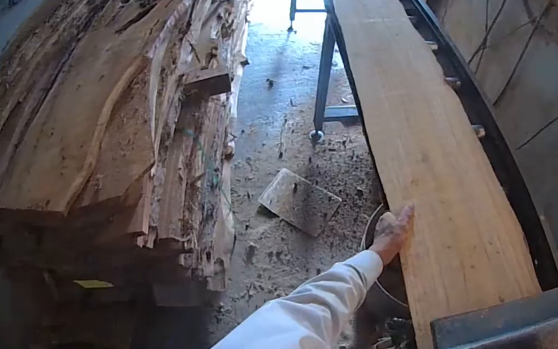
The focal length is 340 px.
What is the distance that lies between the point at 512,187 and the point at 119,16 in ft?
4.33

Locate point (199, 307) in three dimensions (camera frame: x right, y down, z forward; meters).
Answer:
(-0.400, 0.620, 1.512)

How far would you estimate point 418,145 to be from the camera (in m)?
0.79

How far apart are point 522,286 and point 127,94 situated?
1027mm

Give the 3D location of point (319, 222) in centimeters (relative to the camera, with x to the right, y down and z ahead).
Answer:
(20.8, 24.5, 171.2)

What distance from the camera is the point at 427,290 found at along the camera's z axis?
23.29 inches

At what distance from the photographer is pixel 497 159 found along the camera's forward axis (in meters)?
0.76

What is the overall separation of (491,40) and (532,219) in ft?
4.02

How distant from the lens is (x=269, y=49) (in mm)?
2697

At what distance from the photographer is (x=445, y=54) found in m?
1.05

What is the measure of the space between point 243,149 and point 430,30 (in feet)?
4.10

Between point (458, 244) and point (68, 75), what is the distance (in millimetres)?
1145

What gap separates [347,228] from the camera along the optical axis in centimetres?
171.8

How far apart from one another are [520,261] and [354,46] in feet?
2.55

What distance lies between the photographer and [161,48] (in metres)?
0.90

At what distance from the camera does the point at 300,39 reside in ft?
9.13

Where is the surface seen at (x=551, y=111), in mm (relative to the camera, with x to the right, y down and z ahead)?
(1109, -326, 1064)

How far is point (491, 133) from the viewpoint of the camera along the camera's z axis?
0.83m
